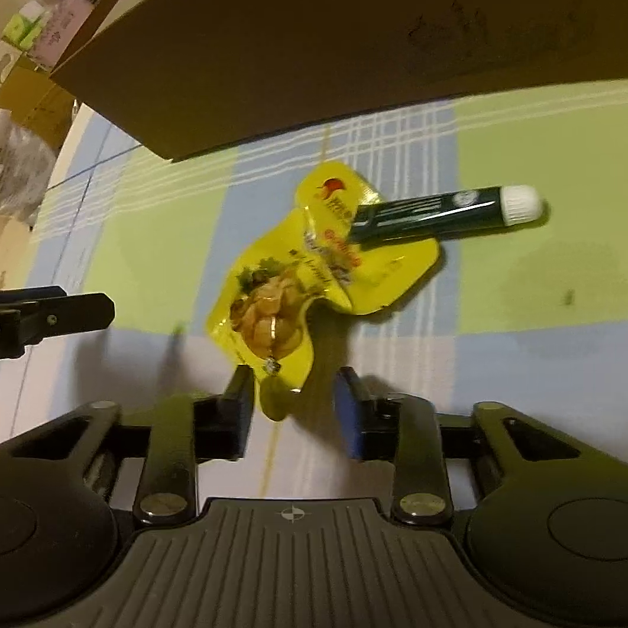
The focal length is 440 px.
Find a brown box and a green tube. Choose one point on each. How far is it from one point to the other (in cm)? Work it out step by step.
Brown box: at (353, 10), depth ~ 16.4 cm
Green tube: at (442, 211), depth ~ 16.5 cm
Offset across the image ~ 9.4 cm
Depth offset = 16.5 - 16.4 = 0.1 cm
Distance = sqrt(offset across the image**2 + depth offset**2) = sqrt(9.4**2 + 0.1**2) = 9.4 cm
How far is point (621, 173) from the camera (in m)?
0.137
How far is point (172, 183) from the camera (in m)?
0.317
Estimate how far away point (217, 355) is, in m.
0.223
